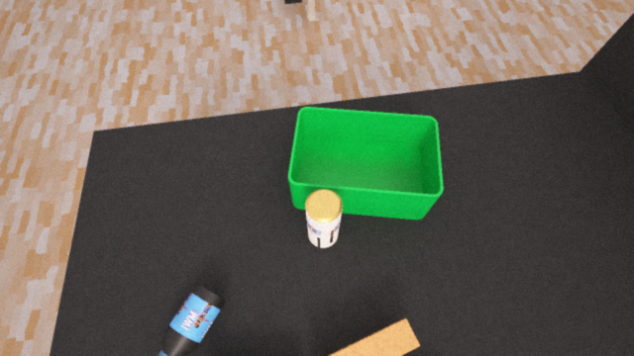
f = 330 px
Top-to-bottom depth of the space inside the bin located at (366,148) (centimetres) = 10
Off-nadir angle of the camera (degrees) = 28
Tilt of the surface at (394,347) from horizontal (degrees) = 0
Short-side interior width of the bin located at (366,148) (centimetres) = 15
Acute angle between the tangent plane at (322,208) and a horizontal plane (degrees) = 0
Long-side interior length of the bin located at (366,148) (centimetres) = 24
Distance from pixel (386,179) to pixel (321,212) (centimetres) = 22
